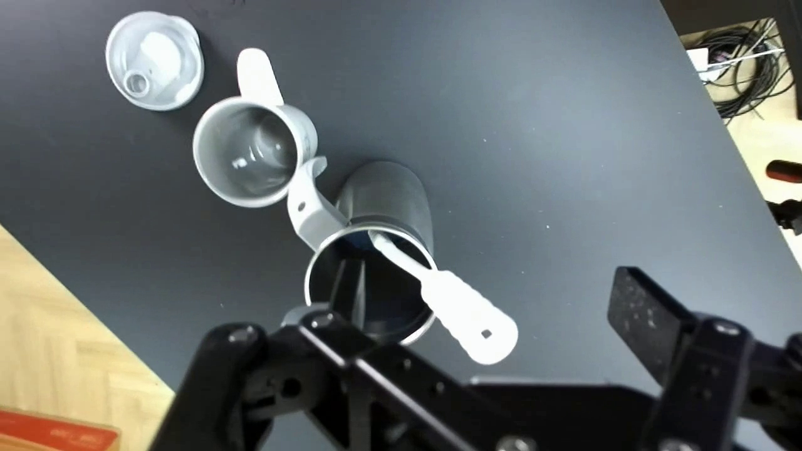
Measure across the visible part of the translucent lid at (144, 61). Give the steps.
Real size ~ 8.8 cm
Edges: (106, 61), (202, 61)
Size in the image = 202 - 106 = 96 px
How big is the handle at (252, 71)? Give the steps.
Real size ~ 4.6 cm
Edges: (245, 49), (264, 104)
Size in the image = sqrt((264 - 245)**2 + (104 - 49)**2) = 58 px
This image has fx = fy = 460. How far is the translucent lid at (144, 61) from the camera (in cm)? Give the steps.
Distance = focal length * real size / size in the image = 460 * 8.8 / 96 = 42.2 cm
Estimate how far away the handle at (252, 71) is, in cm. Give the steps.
Distance = focal length * real size / size in the image = 460 * 4.6 / 58 = 36.5 cm
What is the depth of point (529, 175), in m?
0.498
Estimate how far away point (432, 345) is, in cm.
55.7
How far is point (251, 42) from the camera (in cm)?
45.5
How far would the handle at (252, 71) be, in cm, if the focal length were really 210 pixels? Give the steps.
Distance = focal length * real size / size in the image = 210 * 4.6 / 58 = 16.7 cm
